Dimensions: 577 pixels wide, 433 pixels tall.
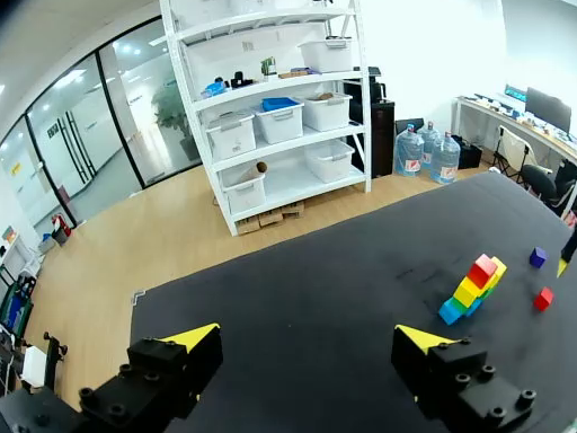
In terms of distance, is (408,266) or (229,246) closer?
(408,266)

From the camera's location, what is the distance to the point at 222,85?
1210mm

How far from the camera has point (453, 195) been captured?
527 mm

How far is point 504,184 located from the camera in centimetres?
54.3

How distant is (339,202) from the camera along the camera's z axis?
1.798 meters

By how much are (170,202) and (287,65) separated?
1729mm

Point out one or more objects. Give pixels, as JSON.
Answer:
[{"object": "loose red cube", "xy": [543, 298]}, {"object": "purple cube", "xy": [540, 257]}]

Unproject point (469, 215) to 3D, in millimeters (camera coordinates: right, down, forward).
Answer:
(439, -14, 458)

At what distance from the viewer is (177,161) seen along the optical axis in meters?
2.831

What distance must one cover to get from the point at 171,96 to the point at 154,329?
2810 millimetres

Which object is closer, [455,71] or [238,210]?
[238,210]

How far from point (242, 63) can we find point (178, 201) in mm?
1478

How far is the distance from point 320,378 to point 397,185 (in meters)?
1.913

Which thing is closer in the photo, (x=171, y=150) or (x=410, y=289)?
(x=410, y=289)

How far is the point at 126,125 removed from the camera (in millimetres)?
2271

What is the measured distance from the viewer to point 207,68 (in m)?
1.413

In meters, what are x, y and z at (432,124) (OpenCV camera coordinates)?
(1.315, -0.906, 1.814)

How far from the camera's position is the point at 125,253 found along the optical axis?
173.8 centimetres
